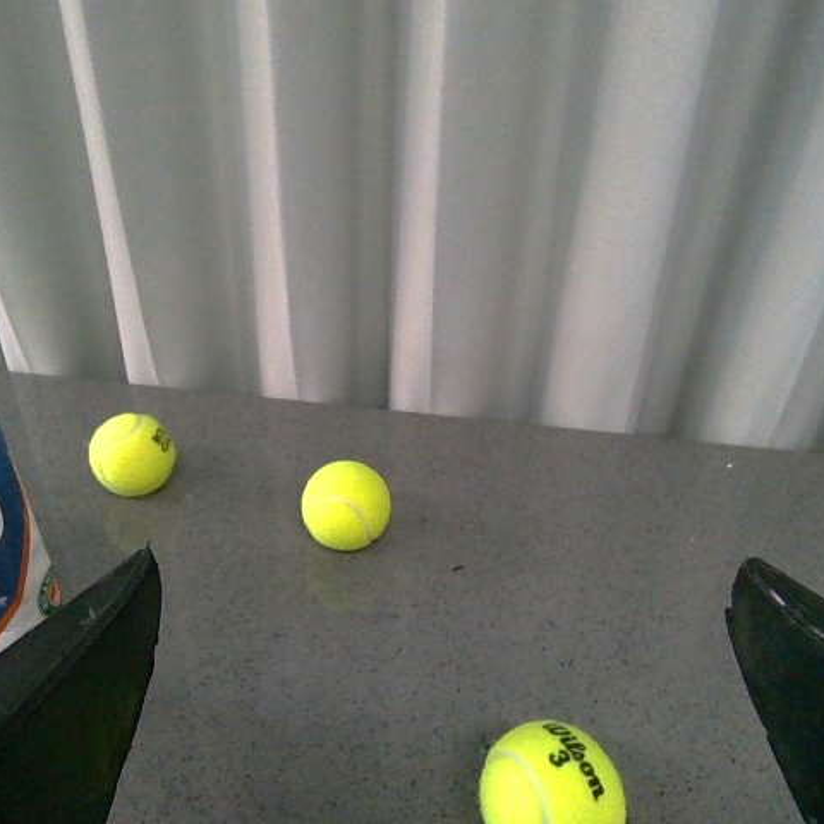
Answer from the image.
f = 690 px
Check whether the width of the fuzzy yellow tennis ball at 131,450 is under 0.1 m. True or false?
True.

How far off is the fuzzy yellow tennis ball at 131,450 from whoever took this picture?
It's roughly 555 mm from the lens.

